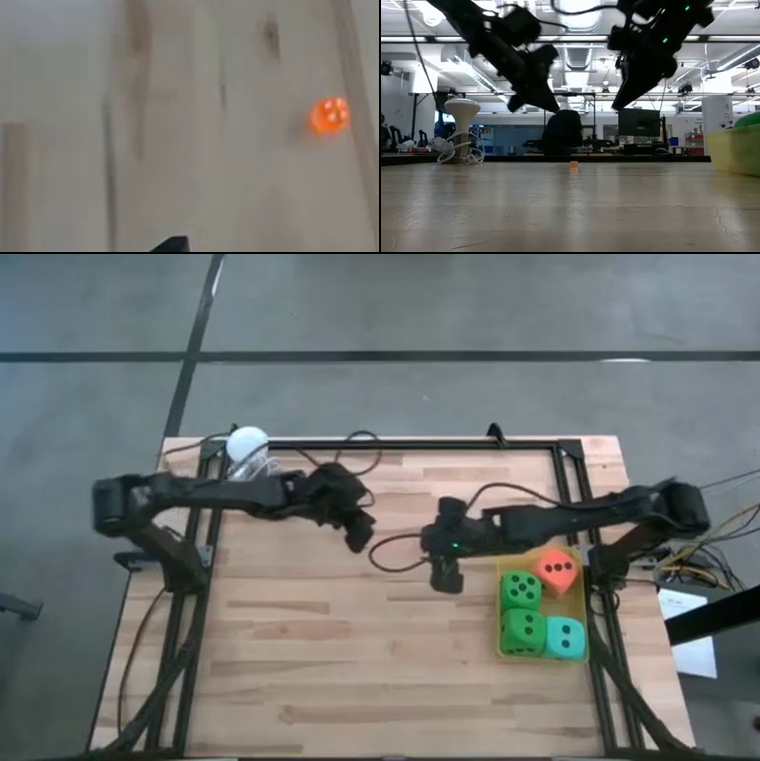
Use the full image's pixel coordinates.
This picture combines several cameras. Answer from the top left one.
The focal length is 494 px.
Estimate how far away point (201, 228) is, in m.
0.219
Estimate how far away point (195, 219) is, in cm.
22.0
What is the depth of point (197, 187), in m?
0.224
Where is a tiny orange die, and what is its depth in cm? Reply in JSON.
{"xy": [331, 118], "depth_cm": 24.6}
